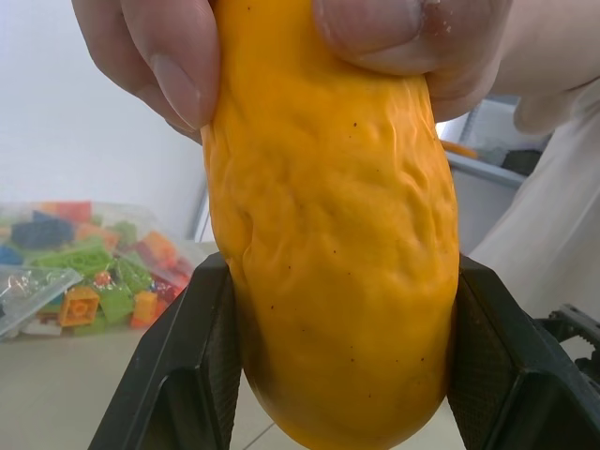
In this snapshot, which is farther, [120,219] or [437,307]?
[120,219]

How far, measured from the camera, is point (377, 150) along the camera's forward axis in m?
0.062

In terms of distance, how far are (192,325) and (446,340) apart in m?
0.048

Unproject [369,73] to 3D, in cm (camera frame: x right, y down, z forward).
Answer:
(1.2, -2.6, 6.4)

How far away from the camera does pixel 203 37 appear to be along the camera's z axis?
0.065 m

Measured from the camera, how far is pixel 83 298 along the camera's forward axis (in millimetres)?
390

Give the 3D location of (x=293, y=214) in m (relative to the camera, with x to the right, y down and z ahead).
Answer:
(-0.001, -0.002, 0.064)

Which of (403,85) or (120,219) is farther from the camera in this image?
(120,219)

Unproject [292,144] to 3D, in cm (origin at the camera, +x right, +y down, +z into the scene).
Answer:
(-0.1, -1.4, 6.4)

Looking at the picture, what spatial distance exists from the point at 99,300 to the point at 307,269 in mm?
409

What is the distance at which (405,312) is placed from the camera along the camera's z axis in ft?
0.209

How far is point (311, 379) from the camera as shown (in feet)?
0.224

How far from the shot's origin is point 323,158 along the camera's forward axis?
6.2 centimetres

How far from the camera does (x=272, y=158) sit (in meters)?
0.065

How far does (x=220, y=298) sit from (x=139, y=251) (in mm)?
453

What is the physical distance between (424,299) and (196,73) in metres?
0.057

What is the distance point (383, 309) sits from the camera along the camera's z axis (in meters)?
0.063

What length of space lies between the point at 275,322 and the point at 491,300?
41 mm

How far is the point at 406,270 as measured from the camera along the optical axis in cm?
6.3

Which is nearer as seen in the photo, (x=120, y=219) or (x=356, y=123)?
(x=356, y=123)
